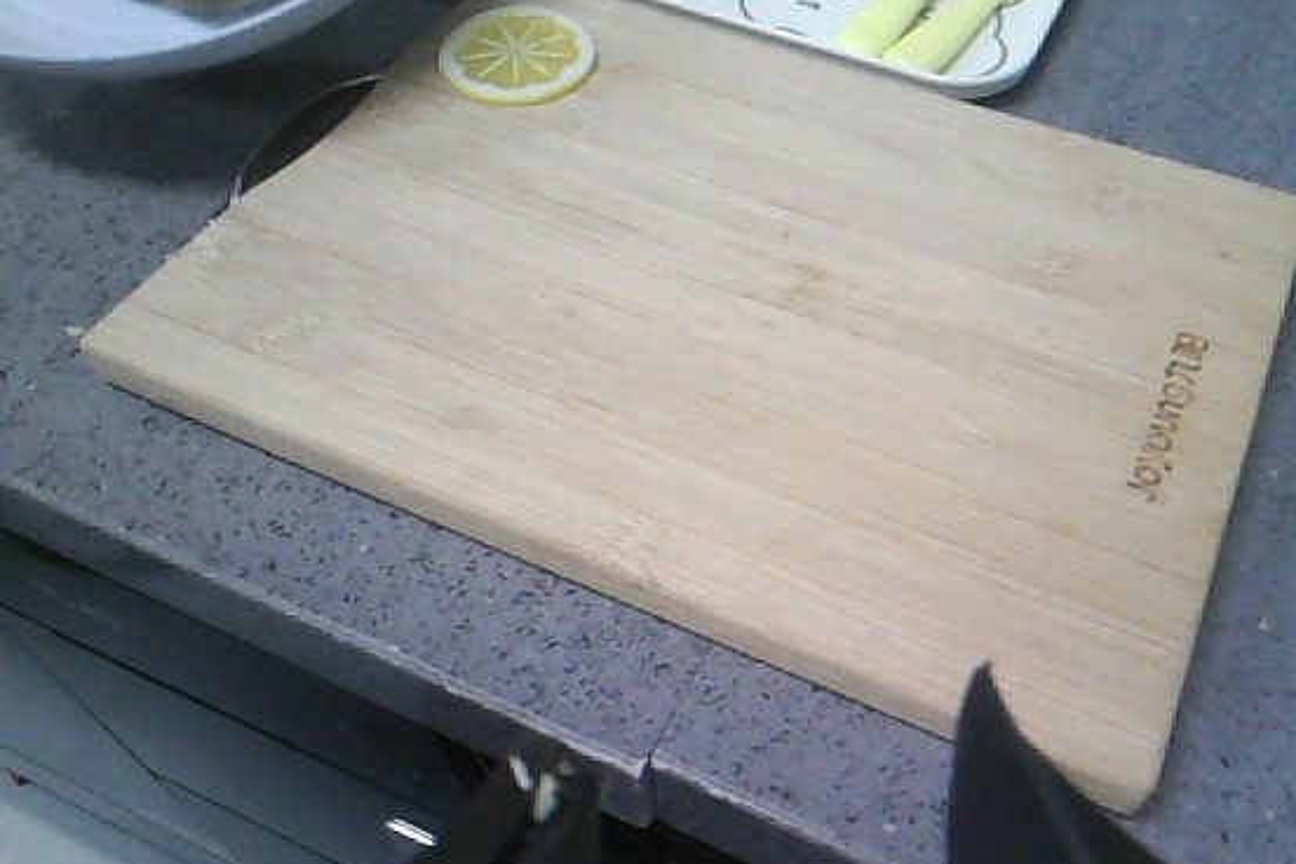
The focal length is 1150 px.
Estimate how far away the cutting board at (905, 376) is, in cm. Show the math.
Actual span ~ 31.5 cm
Endpoints: (334, 134), (1227, 512)
Span in the image = sqrt((1227 - 334)**2 + (512 - 134)**2) = 970 px
Distance from the camera = focal length * actual span / span in the image = 1150 * 31.5 / 970 = 37.3 cm
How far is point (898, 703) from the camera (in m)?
0.29
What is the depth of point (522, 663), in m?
0.31
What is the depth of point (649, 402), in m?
0.34
